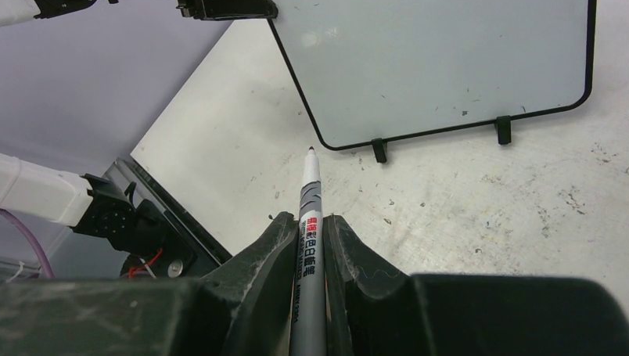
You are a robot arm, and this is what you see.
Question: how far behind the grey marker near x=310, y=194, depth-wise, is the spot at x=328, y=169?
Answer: 0.329 metres.

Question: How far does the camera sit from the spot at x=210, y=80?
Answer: 0.724 metres.

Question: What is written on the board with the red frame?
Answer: The board's frame is black, not red, and no writing is apparent on it.

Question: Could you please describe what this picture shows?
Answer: A black gripper holds a grey marker with its tip pointing away from the camera, in front of a whiteboard with a black frame on a pale, marked surface, with parts of robotic equipment at the left.

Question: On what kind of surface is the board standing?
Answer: It is on a pale, flat surface covered with small dark marks.

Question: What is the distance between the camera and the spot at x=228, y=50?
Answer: 0.746 metres.

